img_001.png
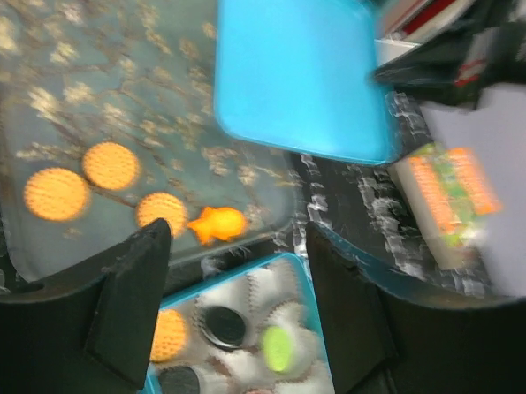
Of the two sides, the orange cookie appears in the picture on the left.
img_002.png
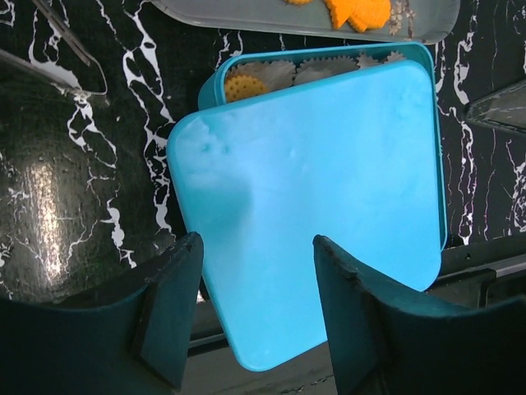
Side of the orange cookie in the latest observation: right.
